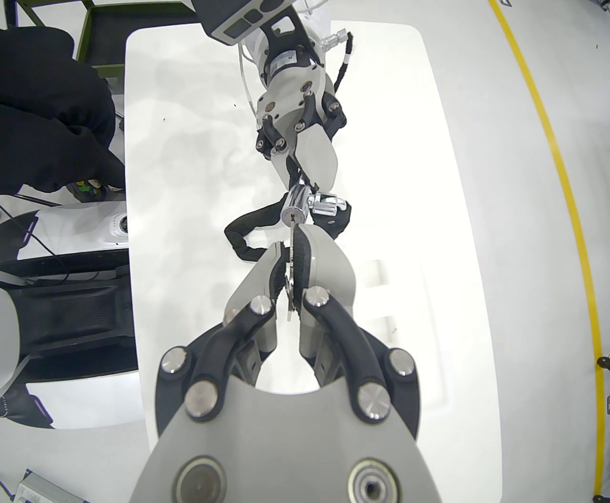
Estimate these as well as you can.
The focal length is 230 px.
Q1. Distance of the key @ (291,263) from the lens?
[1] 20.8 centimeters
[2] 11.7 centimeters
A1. [2]

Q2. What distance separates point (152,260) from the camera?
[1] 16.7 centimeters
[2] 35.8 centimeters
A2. [2]

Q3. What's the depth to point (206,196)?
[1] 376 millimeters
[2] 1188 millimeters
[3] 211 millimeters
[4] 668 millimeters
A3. [1]

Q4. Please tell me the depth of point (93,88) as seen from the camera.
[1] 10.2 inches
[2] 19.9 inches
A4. [2]

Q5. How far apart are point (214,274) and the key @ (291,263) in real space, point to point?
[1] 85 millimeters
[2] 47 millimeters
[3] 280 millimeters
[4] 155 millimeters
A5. [3]

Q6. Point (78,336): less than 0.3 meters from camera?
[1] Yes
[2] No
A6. [2]

